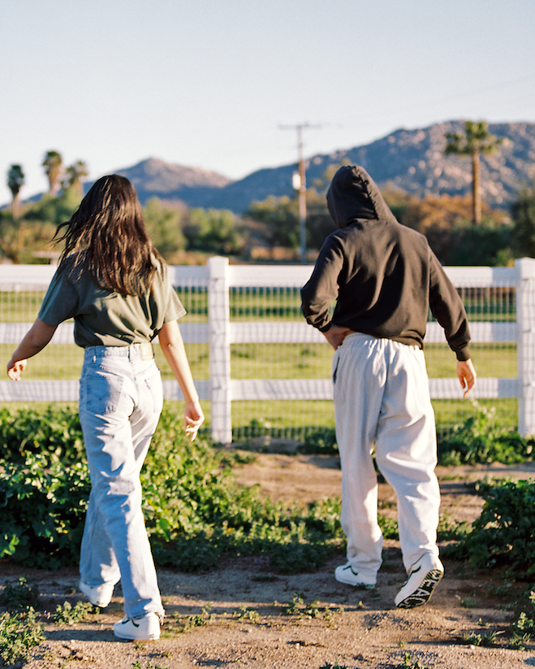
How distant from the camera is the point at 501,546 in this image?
17.8ft

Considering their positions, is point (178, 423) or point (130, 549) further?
point (178, 423)

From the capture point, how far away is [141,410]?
440cm

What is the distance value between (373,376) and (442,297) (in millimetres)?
597

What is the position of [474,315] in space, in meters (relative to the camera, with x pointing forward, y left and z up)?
(10.61, -2.18, 0.20)

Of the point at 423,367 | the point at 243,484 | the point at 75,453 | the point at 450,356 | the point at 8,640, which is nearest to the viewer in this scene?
the point at 8,640

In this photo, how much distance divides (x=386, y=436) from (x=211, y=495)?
1.89m

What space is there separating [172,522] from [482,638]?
2.04m

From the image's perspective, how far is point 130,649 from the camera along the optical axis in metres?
4.19

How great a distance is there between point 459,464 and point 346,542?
273 centimetres

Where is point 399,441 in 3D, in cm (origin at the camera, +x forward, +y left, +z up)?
(482, -63, -51)

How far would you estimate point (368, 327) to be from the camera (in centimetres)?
477

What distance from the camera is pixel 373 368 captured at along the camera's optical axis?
4.75 m

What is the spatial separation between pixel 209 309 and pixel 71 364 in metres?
8.27

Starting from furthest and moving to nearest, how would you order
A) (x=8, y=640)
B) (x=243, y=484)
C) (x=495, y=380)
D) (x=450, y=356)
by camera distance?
(x=450, y=356), (x=495, y=380), (x=243, y=484), (x=8, y=640)

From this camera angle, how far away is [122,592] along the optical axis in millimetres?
4703

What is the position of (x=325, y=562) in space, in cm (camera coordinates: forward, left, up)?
(564, -32, -127)

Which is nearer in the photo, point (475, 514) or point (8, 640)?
point (8, 640)

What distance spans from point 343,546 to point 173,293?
2.12 meters

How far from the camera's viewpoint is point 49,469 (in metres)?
5.52

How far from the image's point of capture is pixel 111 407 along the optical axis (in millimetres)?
4268

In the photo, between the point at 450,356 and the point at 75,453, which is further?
the point at 450,356

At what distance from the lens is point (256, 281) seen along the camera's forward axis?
9.05 meters
